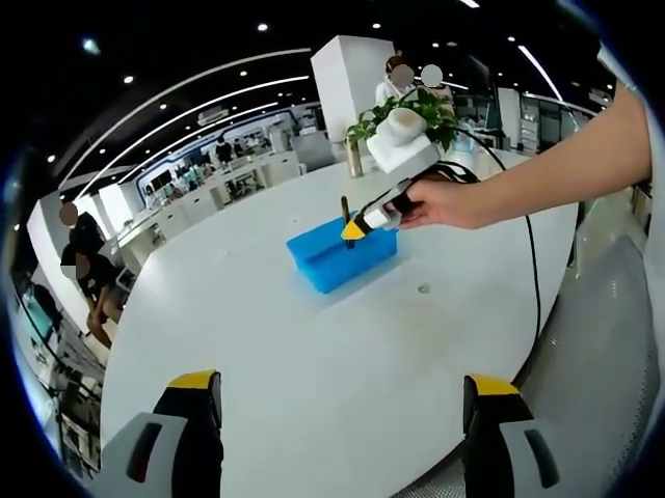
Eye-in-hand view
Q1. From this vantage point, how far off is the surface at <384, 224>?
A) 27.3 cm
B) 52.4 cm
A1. A)

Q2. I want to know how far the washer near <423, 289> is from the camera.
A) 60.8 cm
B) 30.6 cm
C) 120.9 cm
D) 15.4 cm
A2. B)

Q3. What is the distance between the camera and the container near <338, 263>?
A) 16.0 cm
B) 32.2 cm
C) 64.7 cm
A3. B)

